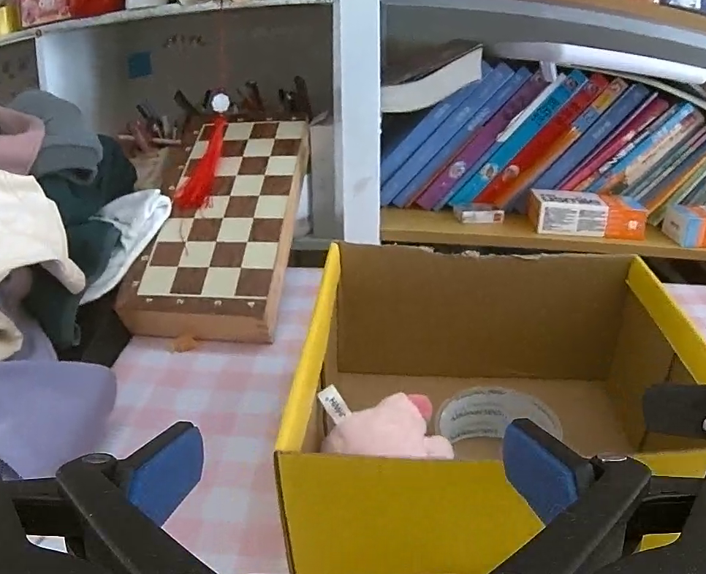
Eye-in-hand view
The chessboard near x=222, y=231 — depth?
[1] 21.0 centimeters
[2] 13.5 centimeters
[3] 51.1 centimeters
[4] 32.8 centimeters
[3] 51.1 centimeters
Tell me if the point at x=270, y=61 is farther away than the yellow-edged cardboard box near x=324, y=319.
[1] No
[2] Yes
[2] Yes
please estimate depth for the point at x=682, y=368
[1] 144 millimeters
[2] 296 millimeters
[2] 296 millimeters
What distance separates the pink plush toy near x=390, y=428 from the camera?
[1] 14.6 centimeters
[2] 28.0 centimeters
[2] 28.0 centimeters
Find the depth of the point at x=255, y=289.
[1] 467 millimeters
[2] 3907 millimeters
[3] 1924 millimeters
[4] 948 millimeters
[1] 467 millimeters
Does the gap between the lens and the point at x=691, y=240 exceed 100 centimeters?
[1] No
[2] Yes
[1] No
